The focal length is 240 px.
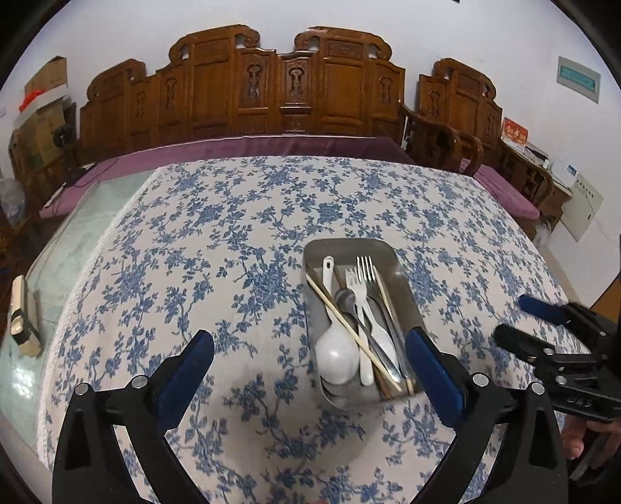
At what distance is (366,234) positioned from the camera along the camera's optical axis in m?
0.408

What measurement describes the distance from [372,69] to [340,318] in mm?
1331

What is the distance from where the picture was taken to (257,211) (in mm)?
436

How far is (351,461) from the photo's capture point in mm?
176

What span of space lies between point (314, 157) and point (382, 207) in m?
0.277

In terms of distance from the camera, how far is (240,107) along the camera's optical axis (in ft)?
3.351

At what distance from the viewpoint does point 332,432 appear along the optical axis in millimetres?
199

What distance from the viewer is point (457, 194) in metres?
0.565

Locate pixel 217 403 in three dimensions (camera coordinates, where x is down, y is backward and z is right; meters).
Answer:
(0.149, -0.210, -0.099)

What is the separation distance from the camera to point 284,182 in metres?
0.517

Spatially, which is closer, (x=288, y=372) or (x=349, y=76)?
(x=288, y=372)

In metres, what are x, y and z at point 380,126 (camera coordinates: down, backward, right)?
(-0.758, -1.119, 0.389)

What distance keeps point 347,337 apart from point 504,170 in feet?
5.549

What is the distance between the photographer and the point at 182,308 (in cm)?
28.6

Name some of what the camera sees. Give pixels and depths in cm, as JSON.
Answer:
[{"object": "metal tray", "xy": [404, 287], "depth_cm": 27.7}, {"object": "table", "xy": [233, 233], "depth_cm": 39.2}, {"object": "white spoon", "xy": [337, 355], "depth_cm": 23.2}]

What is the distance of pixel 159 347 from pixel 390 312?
0.302 m

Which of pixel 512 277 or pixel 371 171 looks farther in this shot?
pixel 371 171
